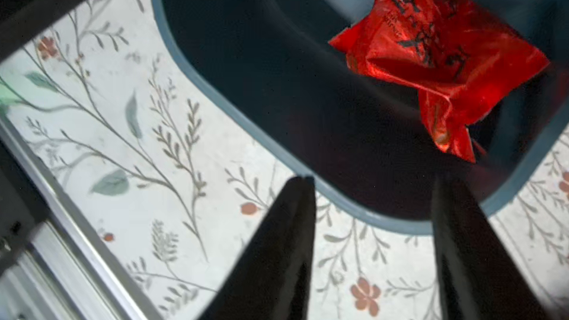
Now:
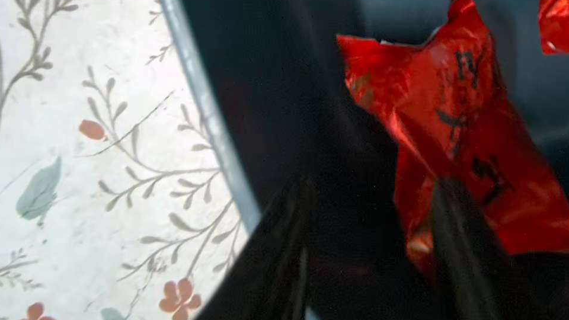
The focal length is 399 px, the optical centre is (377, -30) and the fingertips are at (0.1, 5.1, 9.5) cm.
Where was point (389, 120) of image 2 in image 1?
[369, 70]
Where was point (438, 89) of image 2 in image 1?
[390, 28]
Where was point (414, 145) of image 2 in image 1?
[392, 74]
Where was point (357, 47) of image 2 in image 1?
[342, 39]
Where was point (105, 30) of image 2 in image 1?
[220, 139]
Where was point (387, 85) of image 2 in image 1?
[361, 49]
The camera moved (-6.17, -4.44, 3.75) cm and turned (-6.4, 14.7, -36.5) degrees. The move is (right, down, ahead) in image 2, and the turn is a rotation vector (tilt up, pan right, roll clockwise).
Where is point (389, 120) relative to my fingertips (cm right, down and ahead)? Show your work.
Match in image 1: (369, 70)
Lens distortion: small
With the camera's turn undone = (369, 70) rotated by (6.4, -14.7, 36.5) degrees = (224, -27)
Disparity in x = 224 - 389 = -165 px
Pixels from centre = 224 - 377 = -153 px
Depth = (focal length * move right - pixels from centre * move ahead) / disparity = (399 * (-6.17) - (-153) * 3.75) / (-165) = (-2461.83 - (-573.75)) / (-165) = -1888.08 / (-165) = 11.4 cm
Right of the camera: about 0.4 cm
Down from the camera: about 4.0 cm
From the fingertips = (right, down, depth) - fingertips = (0.4, 4.0, 11.4) - (0.1, 5.1, 9.5) = (0.3, -1.1, 1.9) cm
Would closing now pinch that exact spot? no
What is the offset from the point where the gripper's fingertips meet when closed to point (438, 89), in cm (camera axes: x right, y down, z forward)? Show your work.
Match in image 1: (390, 28)
Lens distortion: small
With the camera's turn undone = (390, 28) rotated by (6.4, -14.7, 36.5) degrees = (269, -49)
Disparity in x = 269 - 438 = -169 px
Pixels from centre = 269 - 377 = -108 px
Depth = (focal length * move right - pixels from centre * move ahead) / disparity = (399 * (-6.17) - (-108) * 3.75) / (-169) = (-2461.83 - (-405)) / (-169) = -2056.83 / (-169) = 12.2 cm
Right of the camera: about 1.9 cm
Down from the camera: about 3.4 cm
From the fingertips = (right, down, depth) - fingertips = (1.9, 3.4, 12.2) - (0.1, 5.1, 9.5) = (1.8, -1.7, 2.7) cm
Would closing now pinch that exact spot? no
